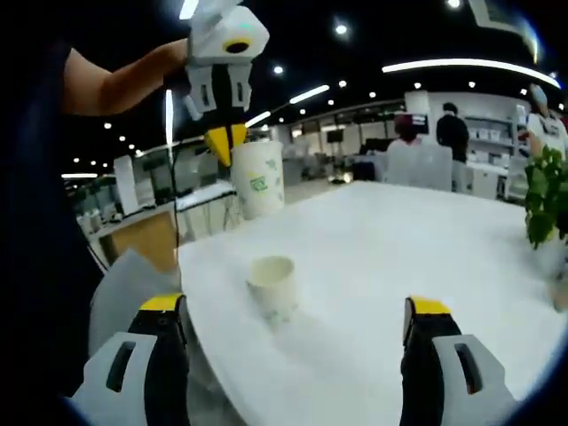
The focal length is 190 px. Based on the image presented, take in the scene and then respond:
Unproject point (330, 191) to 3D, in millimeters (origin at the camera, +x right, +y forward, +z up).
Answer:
(225, 1100, 147)

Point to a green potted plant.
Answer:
(547,200)

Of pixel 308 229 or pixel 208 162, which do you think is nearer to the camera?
pixel 308 229

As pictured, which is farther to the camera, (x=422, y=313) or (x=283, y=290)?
(x=283, y=290)

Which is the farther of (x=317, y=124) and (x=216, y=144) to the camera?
(x=317, y=124)

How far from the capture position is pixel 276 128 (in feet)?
17.954

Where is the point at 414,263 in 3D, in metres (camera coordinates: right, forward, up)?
(0.278, 0.354, -0.107)

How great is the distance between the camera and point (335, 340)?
230 millimetres

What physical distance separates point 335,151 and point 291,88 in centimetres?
231.7

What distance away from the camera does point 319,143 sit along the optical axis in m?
5.430

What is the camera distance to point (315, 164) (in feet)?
18.282

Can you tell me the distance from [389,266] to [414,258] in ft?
0.237

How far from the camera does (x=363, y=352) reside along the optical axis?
19.7cm

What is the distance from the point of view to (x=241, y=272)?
440 millimetres

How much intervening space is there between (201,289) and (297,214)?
510mm

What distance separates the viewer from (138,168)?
456.4cm

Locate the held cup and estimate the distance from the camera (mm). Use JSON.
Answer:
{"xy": [257, 179], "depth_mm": 202}

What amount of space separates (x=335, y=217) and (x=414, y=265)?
379mm

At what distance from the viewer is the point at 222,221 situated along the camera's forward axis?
76.2cm

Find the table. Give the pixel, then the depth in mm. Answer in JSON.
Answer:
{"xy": [418, 248], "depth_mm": 400}

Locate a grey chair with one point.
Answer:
(123,287)
